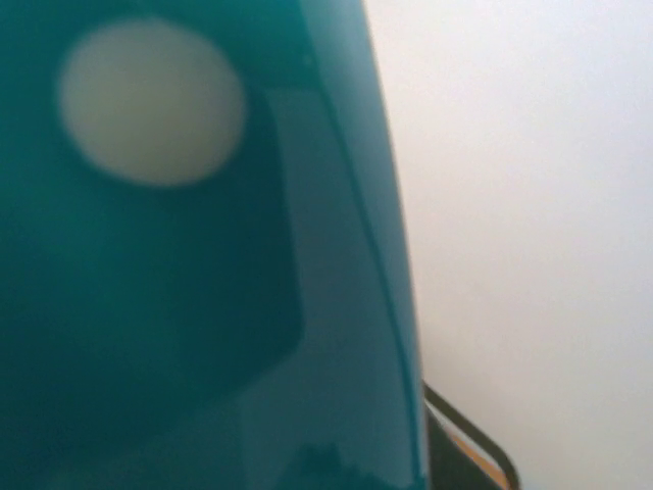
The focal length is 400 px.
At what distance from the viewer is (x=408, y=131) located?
14.01 inches

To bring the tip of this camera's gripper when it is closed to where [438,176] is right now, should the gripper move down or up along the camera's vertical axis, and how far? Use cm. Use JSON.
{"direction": "up", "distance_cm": 9.2}

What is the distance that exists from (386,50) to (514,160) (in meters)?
0.145

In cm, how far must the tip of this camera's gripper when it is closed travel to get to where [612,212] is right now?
30.3

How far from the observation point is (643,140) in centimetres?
28.1

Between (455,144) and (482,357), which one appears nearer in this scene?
(455,144)

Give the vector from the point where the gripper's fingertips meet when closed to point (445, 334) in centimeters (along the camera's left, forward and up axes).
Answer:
(-11.5, 29.4, -5.7)

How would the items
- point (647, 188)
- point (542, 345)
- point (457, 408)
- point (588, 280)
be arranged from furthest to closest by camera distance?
point (457, 408), point (542, 345), point (588, 280), point (647, 188)

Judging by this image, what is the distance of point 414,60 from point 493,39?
0.206 ft

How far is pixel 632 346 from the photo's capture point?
0.318 metres

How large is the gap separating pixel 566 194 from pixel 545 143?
44mm

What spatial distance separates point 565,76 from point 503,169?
79mm

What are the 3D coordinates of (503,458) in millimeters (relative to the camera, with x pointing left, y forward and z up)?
(-177, 394, -215)

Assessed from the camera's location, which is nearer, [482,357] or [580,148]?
[580,148]

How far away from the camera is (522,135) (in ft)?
1.032

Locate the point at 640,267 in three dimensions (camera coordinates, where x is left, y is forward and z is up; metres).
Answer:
(-0.240, 0.301, -0.019)

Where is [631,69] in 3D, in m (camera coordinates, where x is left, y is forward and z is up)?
(-0.212, 0.274, 0.120)

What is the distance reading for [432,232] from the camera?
370 mm

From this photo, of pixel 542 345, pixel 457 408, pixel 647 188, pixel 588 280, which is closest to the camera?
pixel 647 188

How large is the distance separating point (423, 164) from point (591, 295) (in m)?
0.174

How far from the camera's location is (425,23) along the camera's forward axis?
326 mm

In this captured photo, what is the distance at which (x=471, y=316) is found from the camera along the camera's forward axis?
373mm

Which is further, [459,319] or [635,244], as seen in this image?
[459,319]

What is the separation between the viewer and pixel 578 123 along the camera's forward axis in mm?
296

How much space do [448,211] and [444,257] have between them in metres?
0.043

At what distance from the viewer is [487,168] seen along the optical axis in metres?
0.333
